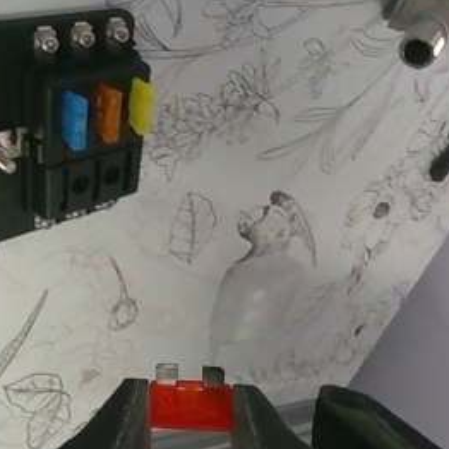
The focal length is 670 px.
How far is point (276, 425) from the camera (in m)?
0.112
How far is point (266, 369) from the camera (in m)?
0.541
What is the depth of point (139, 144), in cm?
27.3
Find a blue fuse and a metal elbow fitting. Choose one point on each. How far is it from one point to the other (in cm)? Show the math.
Blue fuse: at (74, 107), depth ≈ 23.0 cm
Metal elbow fitting: at (429, 11), depth ≈ 34.7 cm
Offset in the image plane ≈ 18.4 cm
Depth offset = 34.7 - 23.0 = 11.7 cm
Straight-line distance = sqrt(offset in the image plane^2 + depth offset^2) = sqrt(18.4^2 + 11.7^2) = 21.8 cm
